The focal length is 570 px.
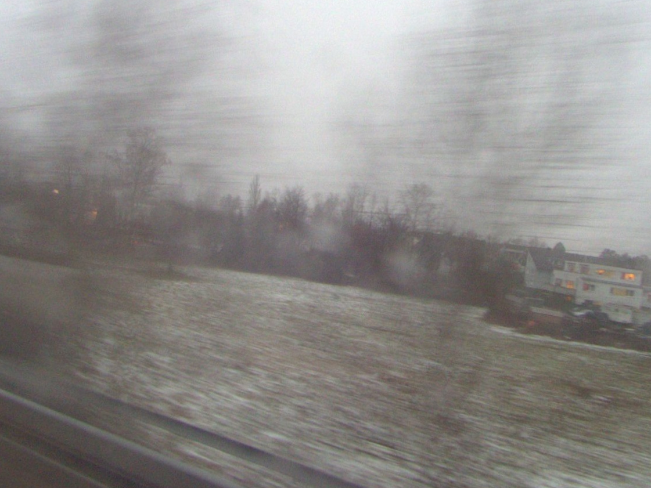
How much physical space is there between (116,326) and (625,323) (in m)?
7.78

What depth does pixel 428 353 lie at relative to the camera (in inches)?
345

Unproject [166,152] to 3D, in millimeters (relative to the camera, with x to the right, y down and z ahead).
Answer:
(-2376, -1310, 8683)

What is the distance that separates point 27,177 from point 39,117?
0.89 metres

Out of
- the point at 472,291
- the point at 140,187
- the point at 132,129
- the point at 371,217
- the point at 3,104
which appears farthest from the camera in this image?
the point at 3,104

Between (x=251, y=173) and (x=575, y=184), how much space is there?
5.46 m

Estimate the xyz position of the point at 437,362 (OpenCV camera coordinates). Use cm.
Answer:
(199, 204, 1013)

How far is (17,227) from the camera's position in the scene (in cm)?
827

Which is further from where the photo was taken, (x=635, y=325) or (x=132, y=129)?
(x=132, y=129)

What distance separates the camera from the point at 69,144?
27.8 feet

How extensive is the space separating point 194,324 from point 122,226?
160 cm

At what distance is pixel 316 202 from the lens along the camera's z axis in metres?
8.02

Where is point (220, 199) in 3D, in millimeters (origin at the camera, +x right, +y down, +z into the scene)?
(-1420, -579, 7877)

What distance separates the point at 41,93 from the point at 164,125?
97.8 inches

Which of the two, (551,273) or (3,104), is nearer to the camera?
(551,273)

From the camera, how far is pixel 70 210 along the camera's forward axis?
8039 mm

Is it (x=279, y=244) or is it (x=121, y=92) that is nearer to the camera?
(x=121, y=92)

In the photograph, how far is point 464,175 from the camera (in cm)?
947

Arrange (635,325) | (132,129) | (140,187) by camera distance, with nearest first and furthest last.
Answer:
1. (140,187)
2. (635,325)
3. (132,129)

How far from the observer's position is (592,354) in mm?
8470

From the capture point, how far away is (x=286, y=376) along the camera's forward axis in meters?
29.5

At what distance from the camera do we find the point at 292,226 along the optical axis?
748 centimetres

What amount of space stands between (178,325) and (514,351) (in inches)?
202
